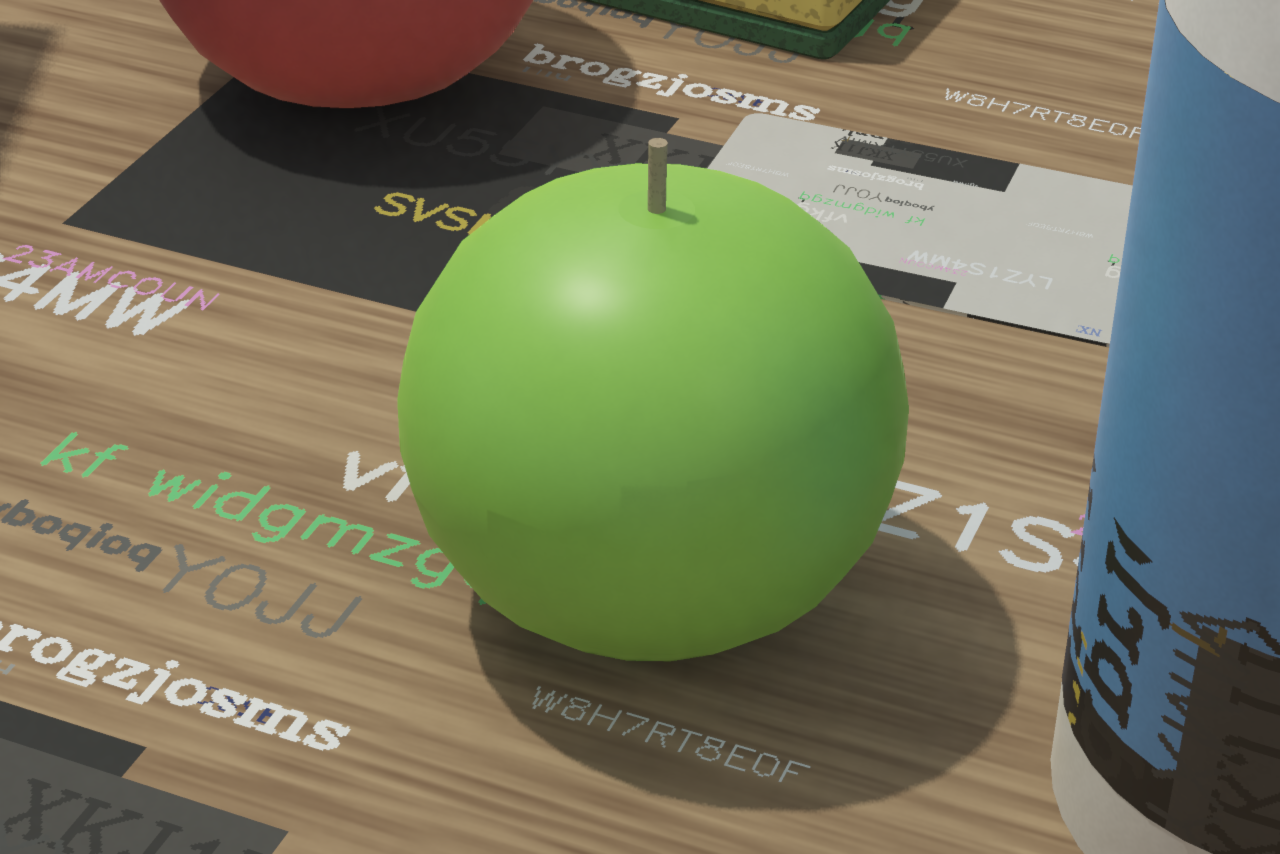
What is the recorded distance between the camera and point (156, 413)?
16.43 inches

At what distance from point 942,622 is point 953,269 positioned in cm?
9.7

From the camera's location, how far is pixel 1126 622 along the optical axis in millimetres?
314

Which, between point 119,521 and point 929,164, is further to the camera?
point 929,164

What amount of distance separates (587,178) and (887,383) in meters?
0.050

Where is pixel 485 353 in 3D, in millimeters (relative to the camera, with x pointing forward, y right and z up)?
(335, -20, 10)

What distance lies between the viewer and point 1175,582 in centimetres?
30.3

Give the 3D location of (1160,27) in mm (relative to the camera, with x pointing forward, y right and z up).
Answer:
(284, 58, 44)

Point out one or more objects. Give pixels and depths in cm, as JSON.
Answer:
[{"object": "card", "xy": [951, 223], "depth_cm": 46.7}]

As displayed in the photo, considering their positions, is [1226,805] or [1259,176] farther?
[1226,805]

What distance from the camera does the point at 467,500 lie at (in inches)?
13.37

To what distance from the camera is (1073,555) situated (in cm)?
39.0

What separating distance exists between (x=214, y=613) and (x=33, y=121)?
157 mm

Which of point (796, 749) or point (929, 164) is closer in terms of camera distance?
point (796, 749)

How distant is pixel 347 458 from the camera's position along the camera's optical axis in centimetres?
40.8

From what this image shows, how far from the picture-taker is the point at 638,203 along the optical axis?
0.344 m

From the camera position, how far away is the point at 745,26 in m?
0.523
